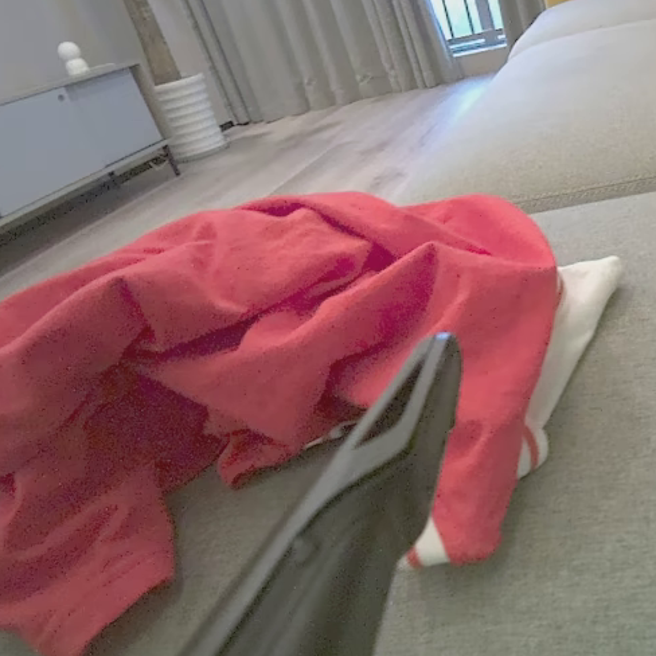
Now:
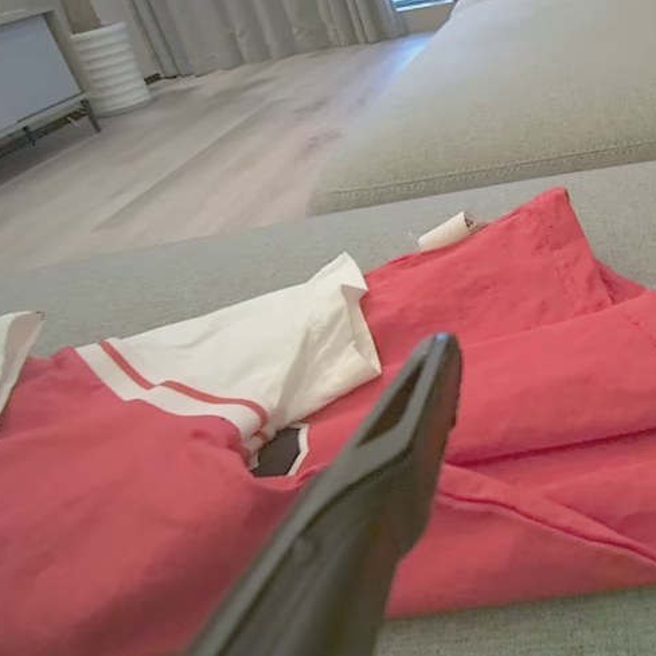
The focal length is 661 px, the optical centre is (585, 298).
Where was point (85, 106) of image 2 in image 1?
[166, 152]
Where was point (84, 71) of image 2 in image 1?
[165, 120]
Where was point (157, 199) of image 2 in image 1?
hidden
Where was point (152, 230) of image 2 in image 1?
hidden
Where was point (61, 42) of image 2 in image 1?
[145, 93]
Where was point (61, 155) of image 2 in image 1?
[144, 197]
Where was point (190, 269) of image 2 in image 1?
hidden
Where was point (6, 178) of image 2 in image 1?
[94, 219]
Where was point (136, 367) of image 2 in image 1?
hidden
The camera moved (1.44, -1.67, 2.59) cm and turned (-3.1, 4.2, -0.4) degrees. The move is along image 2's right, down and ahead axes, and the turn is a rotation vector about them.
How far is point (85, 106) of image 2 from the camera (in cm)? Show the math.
Same point in image 1: (166, 152)
Lens distortion: too large to triangulate
Depth ≈ 267.3 cm
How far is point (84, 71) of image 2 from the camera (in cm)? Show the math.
Same point in image 1: (165, 120)
Lens distortion: too large to triangulate
Depth ≈ 279.0 cm
